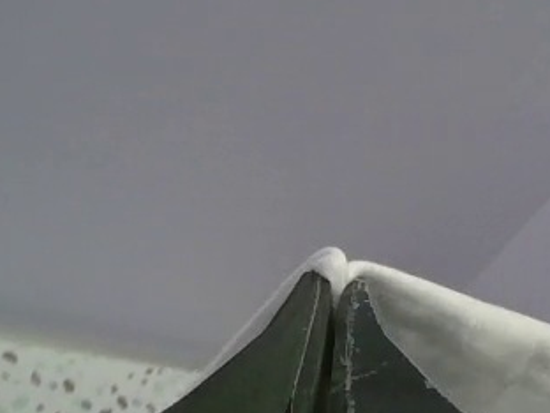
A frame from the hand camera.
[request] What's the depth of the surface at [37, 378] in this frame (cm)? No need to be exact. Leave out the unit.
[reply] 89
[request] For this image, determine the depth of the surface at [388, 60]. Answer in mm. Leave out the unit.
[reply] 813
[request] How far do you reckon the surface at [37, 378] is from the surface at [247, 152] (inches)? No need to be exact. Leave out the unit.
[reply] 15
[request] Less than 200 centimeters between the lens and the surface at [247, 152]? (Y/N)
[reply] Y
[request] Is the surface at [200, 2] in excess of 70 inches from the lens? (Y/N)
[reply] N
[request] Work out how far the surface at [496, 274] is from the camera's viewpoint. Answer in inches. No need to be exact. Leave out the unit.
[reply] 44
